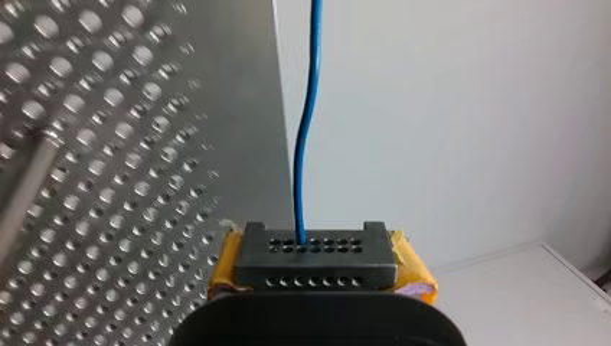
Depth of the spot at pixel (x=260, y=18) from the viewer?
23.4 cm.
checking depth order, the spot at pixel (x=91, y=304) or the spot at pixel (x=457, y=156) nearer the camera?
The spot at pixel (x=91, y=304).
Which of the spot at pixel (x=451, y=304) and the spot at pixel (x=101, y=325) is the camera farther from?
The spot at pixel (x=451, y=304).
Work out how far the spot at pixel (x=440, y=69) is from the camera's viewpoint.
105.8 cm.
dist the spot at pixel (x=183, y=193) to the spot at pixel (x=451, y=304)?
120.6 cm.
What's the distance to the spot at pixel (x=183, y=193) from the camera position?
27.6 cm.
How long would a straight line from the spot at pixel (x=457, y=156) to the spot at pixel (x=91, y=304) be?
108.9 cm.
